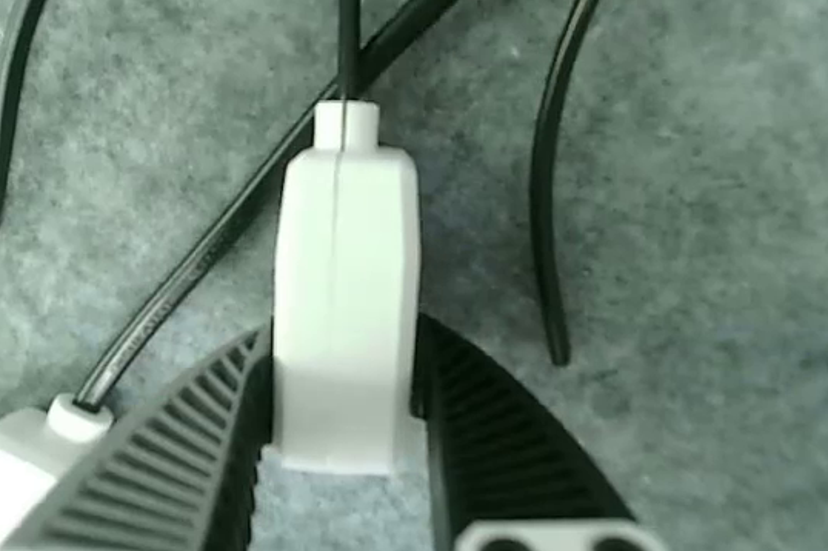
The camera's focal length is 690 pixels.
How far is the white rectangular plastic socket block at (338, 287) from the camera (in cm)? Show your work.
True span ≈ 2.1 cm
Opposite edges: (275, 286), (418, 290)
Span in pixels = √((418 - 275)² + (290 - 286)²) = 143 px
Depth = focal length · true span / span in pixels = 690 · 2.1 / 143 = 10.1 cm
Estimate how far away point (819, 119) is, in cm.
11.3
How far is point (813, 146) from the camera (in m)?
0.114
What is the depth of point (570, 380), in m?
0.127
